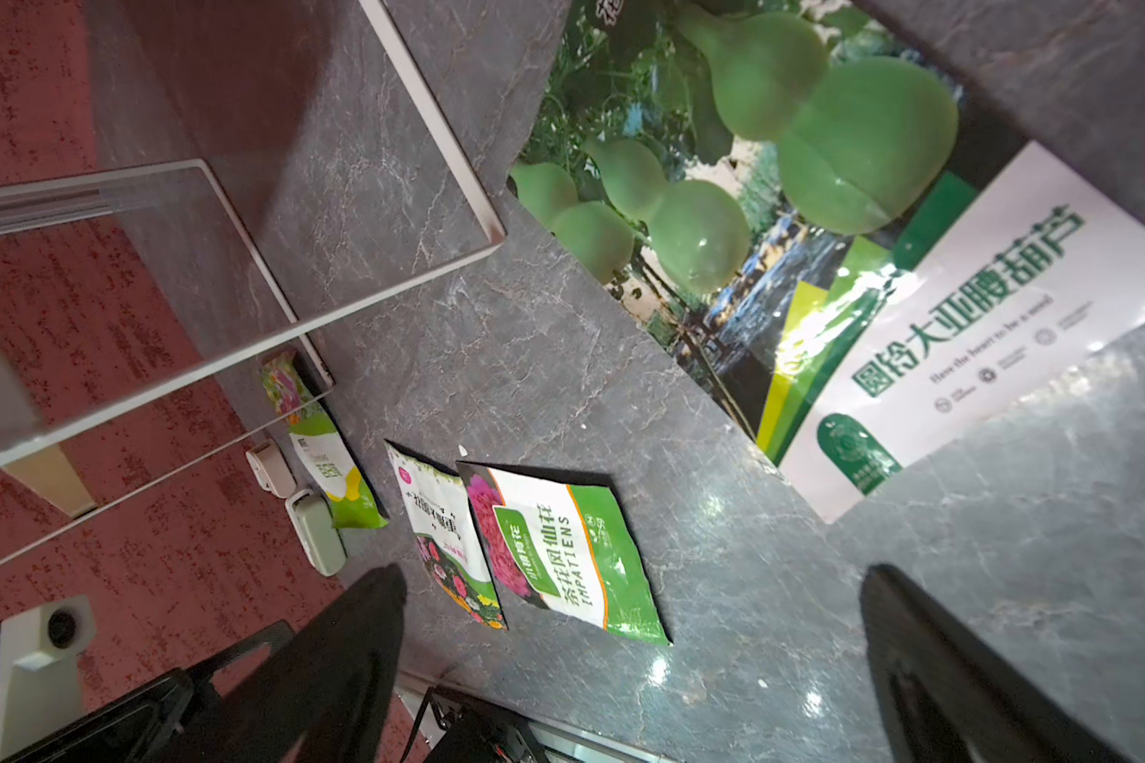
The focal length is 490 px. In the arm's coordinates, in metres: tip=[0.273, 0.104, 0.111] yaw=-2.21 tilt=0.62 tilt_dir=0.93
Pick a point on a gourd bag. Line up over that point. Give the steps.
Gourd bag: pixel (802, 197)
Going straight down, the gripper lands at: (796, 365)
Error right in the image ≈ -0.006 m
Error up in the image ≈ 0.053 m
Image right, in the arm's axes = (cos(yaw), sin(yaw)) = (cos(-2.21), sin(-2.21)) = (-0.597, -0.803)
Image up, in the arm's axes = (-sin(yaw), cos(yaw)) = (0.803, -0.597)
Move = error right × image right + error up × image up = -0.006 × (-0.597, -0.803) + 0.053 × (0.803, -0.597) = (0.046, -0.027) m
Target = tip + move = (0.273, 0.104) + (0.046, -0.027) = (0.319, 0.077) m
Length of the move = √(0.046² + (-0.027)²) = 0.053 m
Already lined up (within 0.02 m)? 0.053 ≥ 0.02, so no
